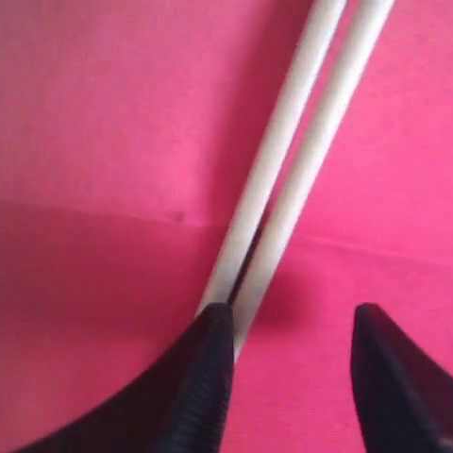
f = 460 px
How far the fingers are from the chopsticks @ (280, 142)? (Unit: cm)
Around 5cm

